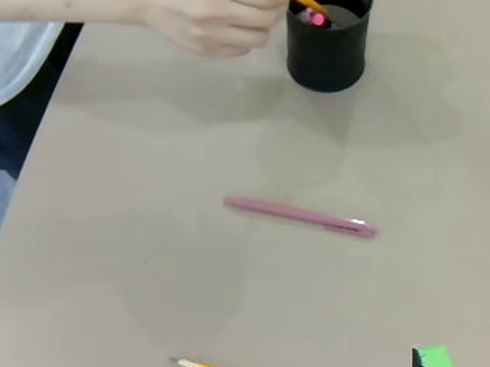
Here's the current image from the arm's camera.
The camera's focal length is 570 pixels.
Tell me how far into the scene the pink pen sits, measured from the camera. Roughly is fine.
About 50 cm.
